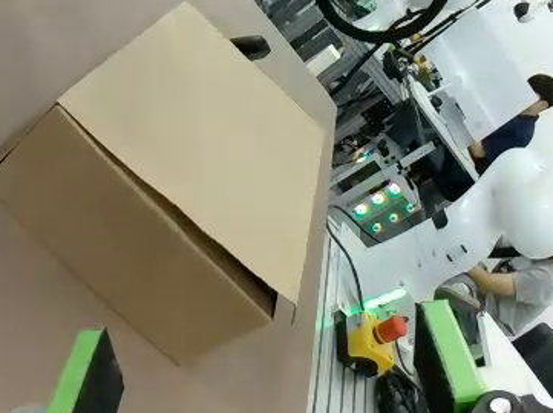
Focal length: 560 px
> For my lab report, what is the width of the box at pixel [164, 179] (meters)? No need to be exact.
I'd estimate 0.18 meters.
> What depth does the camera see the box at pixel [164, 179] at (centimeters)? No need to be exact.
Its depth is about 31 centimeters.
